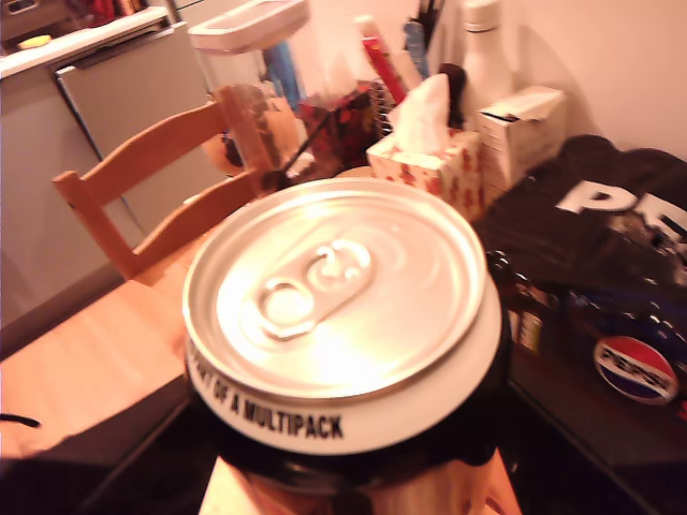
### Give me the range from the camera to the spot at pixel 516,43. (Unit: centimeters) Round it. Digits only.
61

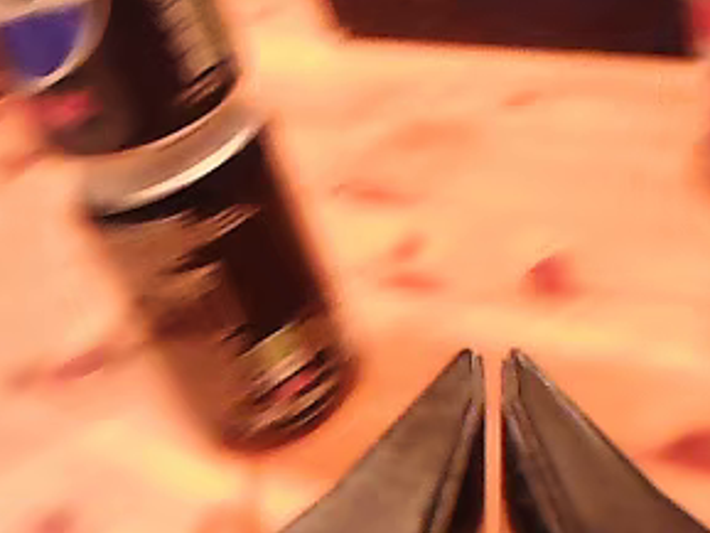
### Give me the range from the camera to the spot at pixel 323,214. (Unit: centimeters) Round it. Digits only.
49

